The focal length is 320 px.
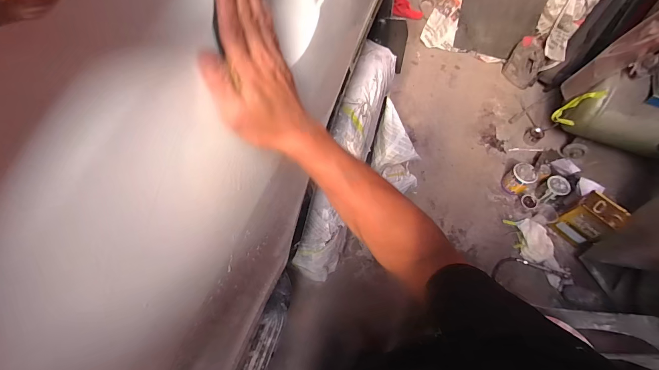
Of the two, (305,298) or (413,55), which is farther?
(413,55)

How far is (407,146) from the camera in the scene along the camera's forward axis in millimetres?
1380

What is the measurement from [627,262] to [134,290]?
173.8cm

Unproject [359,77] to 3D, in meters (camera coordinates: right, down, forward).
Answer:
(0.084, -0.299, 0.891)

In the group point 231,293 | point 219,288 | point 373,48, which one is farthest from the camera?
point 373,48

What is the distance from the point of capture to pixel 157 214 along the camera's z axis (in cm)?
27.5

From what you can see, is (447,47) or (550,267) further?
(447,47)

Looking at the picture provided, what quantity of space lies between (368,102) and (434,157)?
993 mm

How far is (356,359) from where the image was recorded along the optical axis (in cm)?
132.8

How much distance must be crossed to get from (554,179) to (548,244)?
13.45 inches

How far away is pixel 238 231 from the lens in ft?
1.298

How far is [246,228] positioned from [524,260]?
1572 millimetres

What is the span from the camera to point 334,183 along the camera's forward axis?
0.351 meters

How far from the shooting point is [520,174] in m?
1.598

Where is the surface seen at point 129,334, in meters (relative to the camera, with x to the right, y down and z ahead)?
(-0.171, 0.128, 0.273)

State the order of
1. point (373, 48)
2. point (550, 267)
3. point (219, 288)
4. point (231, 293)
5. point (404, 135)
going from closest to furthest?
point (219, 288) < point (231, 293) < point (373, 48) < point (404, 135) < point (550, 267)

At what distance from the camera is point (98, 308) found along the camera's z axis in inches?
9.76

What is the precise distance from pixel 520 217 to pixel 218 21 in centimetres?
181.5

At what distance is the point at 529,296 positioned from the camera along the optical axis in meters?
1.518

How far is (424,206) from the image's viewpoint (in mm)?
1674

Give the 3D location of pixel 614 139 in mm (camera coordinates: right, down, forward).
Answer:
(1548, -245, 1740)

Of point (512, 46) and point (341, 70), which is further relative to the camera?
point (512, 46)

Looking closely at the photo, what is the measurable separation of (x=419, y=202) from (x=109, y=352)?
1.571 m
